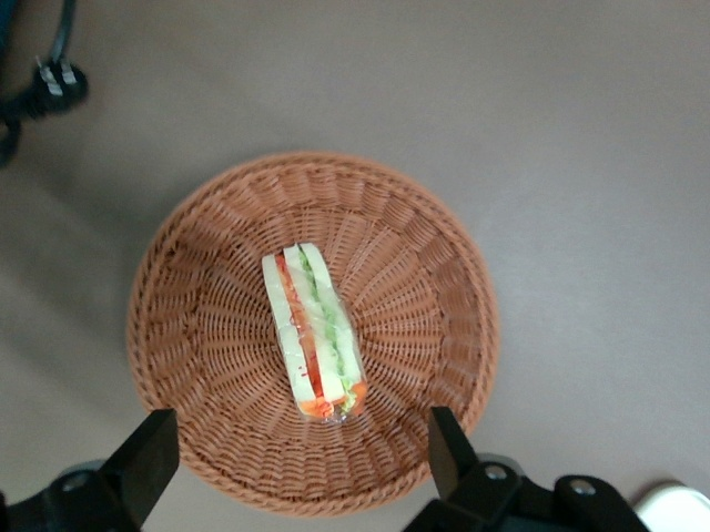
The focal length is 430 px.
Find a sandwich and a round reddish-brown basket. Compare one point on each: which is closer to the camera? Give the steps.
Sandwich: at (313, 334), depth ≈ 29.5 cm
Round reddish-brown basket: at (422, 300), depth ≈ 38.0 cm
Comparison: 29.5 < 38.0
Answer: sandwich
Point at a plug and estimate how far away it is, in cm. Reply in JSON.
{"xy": [50, 83], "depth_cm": 34.8}
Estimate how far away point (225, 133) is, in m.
0.376
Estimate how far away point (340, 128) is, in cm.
37.6
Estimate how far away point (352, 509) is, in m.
0.353
